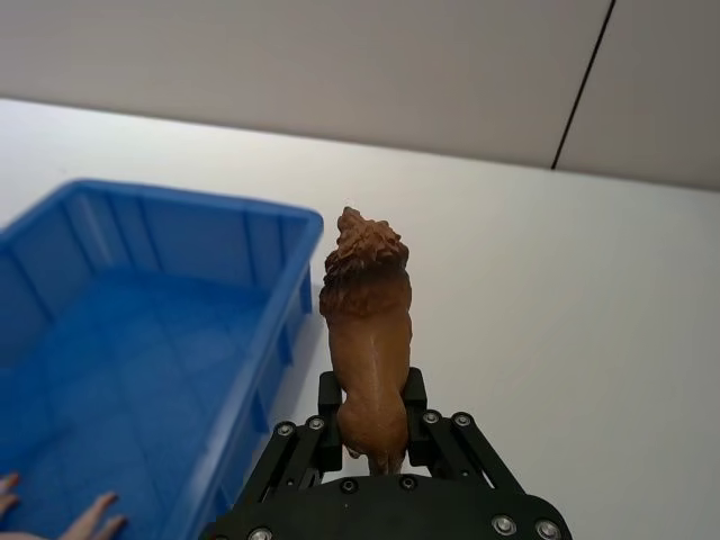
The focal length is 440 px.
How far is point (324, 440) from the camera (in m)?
0.142
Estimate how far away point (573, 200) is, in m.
0.447
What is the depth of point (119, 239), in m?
0.318
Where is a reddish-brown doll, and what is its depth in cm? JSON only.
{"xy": [366, 339], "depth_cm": 15.2}
